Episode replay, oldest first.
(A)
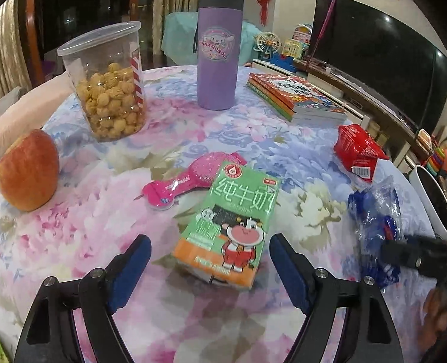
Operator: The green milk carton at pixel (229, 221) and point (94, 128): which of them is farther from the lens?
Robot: point (94, 128)
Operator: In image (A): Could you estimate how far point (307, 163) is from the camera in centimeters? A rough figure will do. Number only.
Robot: 21
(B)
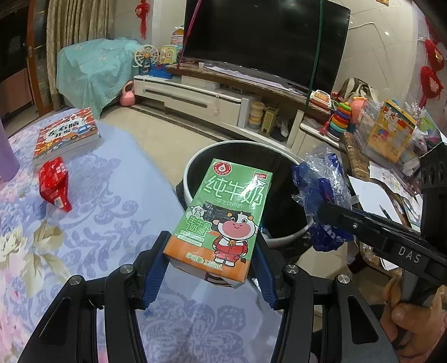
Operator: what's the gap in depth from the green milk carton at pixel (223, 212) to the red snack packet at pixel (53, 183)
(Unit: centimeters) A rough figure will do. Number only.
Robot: 6
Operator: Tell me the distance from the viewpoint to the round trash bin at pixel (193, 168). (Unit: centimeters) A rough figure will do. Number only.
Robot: 27
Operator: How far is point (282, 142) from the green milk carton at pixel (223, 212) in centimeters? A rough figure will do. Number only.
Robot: 120
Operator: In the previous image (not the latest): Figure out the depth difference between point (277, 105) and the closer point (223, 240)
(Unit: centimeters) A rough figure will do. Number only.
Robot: 19
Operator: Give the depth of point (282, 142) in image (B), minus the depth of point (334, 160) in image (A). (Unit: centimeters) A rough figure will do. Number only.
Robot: 97
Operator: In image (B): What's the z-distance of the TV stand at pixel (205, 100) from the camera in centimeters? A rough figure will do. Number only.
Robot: 123
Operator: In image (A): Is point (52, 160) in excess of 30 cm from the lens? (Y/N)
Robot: N
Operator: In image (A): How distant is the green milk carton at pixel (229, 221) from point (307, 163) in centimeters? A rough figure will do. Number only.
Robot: 15
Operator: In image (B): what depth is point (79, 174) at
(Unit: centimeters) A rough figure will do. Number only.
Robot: 24
